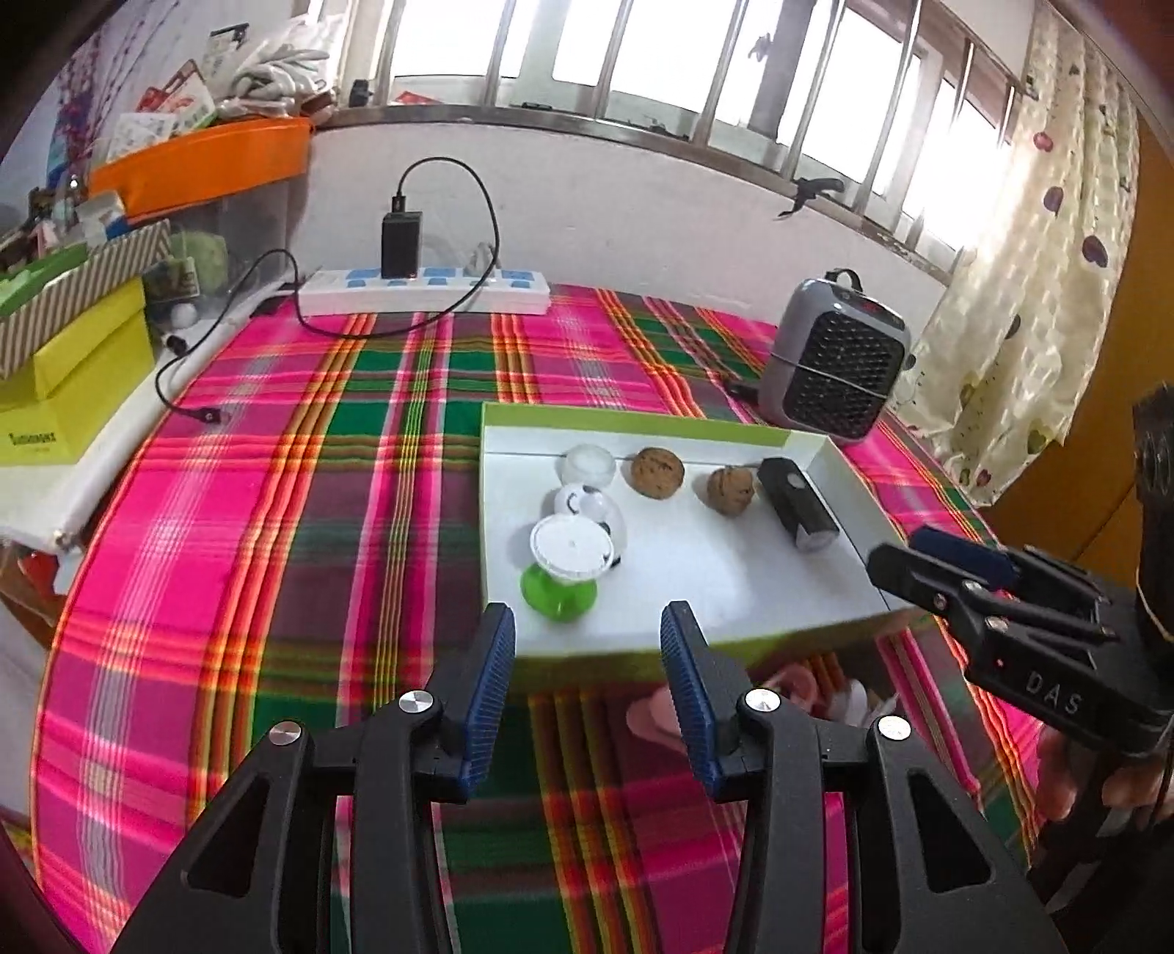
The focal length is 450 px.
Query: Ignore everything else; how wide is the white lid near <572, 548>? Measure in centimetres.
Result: Roughly 3.3 centimetres.
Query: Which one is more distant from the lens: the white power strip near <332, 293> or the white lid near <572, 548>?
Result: the white power strip
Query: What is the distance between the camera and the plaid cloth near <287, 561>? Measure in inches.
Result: It's about 7.0 inches away.
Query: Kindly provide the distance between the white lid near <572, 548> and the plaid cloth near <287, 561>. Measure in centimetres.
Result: Roughly 13.5 centimetres in a straight line.
